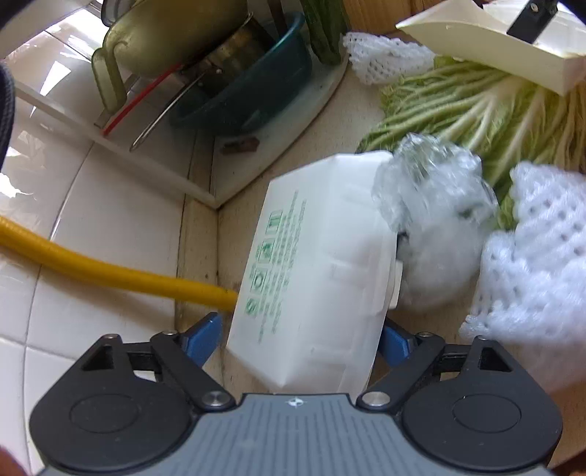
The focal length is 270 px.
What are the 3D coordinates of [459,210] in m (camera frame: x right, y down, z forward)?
(0.067, -0.017, 0.096)

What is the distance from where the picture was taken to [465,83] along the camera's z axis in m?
0.134

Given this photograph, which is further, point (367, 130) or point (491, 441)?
point (367, 130)

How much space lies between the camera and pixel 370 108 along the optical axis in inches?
9.21

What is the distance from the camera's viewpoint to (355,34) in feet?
0.697

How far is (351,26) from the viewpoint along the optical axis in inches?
10.39

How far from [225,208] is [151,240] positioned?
10.0 cm

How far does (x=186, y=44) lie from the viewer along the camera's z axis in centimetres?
20.4

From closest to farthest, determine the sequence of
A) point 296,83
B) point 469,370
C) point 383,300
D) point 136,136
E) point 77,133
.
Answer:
point 469,370 → point 383,300 → point 77,133 → point 136,136 → point 296,83

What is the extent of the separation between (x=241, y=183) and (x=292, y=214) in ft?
0.572

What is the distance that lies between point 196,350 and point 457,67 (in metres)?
0.235

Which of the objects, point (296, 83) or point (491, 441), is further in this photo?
point (296, 83)

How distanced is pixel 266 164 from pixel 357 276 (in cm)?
21.1

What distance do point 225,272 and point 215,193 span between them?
0.099m

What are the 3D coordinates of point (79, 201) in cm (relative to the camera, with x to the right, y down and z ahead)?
(-18.4, -4.4, 17.7)

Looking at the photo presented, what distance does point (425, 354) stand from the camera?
3.07 inches

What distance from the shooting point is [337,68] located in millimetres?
273

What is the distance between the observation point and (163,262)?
23.8 centimetres

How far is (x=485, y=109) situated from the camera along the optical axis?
113 millimetres

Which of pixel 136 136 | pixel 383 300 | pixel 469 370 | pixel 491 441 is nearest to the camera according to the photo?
pixel 491 441

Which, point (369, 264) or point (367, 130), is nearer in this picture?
point (369, 264)

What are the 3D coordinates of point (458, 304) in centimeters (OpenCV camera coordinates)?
(9.6, 3.0, 13.8)

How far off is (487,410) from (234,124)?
0.332m
